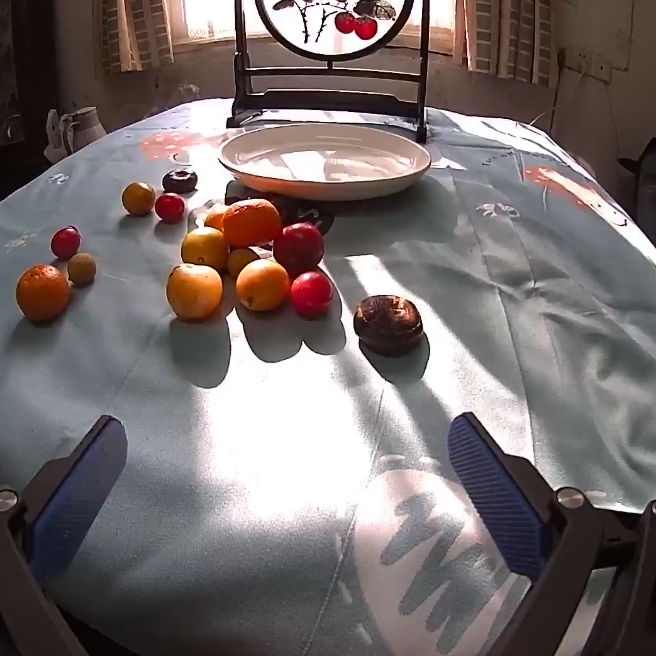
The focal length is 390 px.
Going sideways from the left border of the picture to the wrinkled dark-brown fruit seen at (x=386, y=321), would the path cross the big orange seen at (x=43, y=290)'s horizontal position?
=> yes
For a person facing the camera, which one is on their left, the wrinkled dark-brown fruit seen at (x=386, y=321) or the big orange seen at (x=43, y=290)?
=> the wrinkled dark-brown fruit
